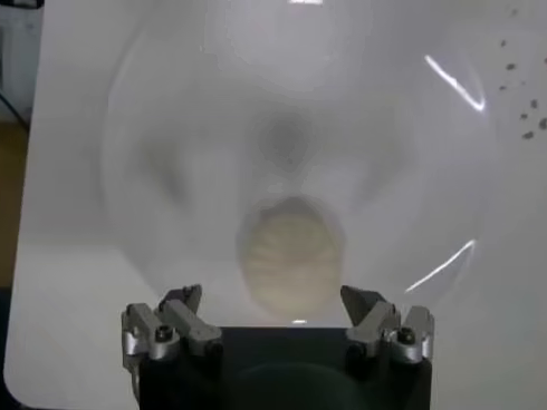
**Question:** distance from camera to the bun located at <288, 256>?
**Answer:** That's 31.1 cm.

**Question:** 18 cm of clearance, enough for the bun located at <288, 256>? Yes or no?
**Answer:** yes

